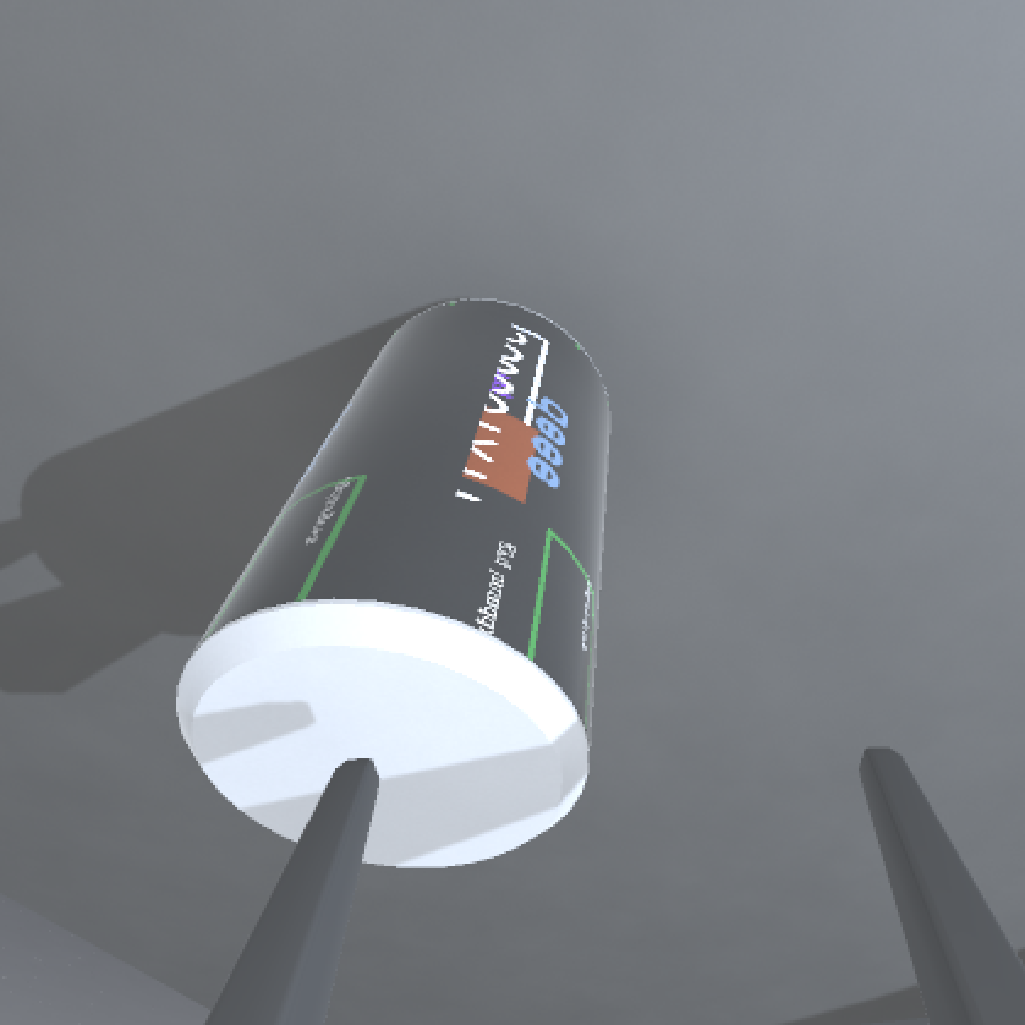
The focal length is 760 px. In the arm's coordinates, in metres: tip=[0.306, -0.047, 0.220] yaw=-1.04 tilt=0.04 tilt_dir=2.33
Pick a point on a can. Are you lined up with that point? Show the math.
Can: at (424, 600)
Going straight down, the gripper lands at: (630, 338)
Error right in the image: about -0.027 m
Error up in the image: about 0.010 m (measured in the arm's xy plane; from this camera angle, the point appears below the landing spot)
Image right, in the arm's axes = (cos(yaw), sin(yaw)) = (cos(-1.04), sin(-1.04)) = (0.506, -0.862)
Image up, in the arm's axes = (-sin(yaw), cos(yaw)) = (0.862, 0.506)
Move = error right * image right + error up * image up = -0.027 * (0.506, -0.862) + 0.010 * (0.862, 0.506) = (-0.005, 0.028) m
New position = tip + move = (0.306, -0.047) + (-0.005, 0.028) = (0.301, -0.019) m
Length of the move = sqrt((-0.005)^2 + 0.028^2) = 0.028 m
Lined up (within 0.02 m)? 0.028 >= 0.02, so no
